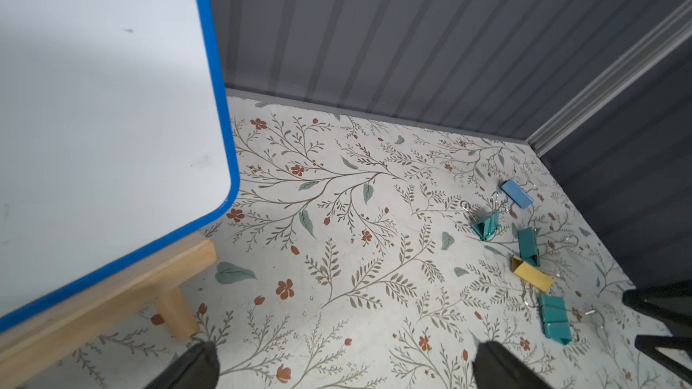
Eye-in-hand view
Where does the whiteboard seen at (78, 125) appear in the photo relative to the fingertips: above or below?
above

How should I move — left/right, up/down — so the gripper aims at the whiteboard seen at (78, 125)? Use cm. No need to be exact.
left: 10 cm / up: 7 cm

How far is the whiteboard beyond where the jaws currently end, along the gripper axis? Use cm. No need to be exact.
4 cm

